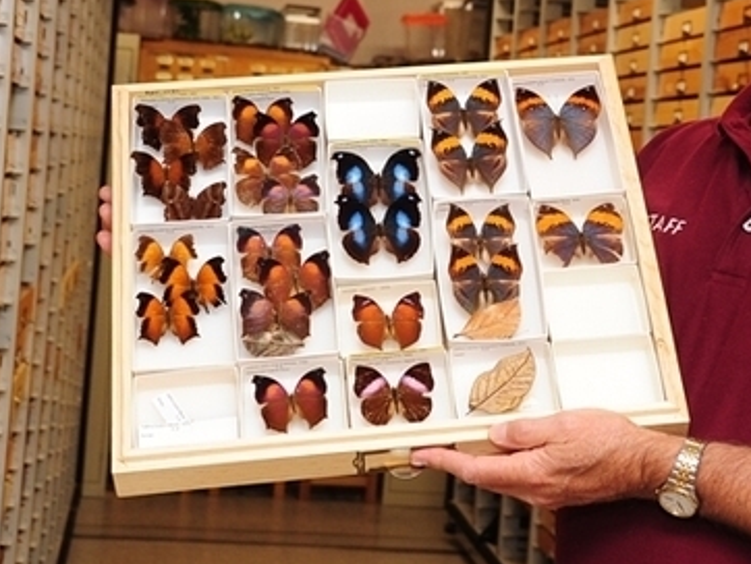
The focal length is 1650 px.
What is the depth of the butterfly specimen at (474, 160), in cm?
213.7
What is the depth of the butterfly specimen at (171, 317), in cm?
200.6
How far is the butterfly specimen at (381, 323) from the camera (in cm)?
202.0
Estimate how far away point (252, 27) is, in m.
9.484
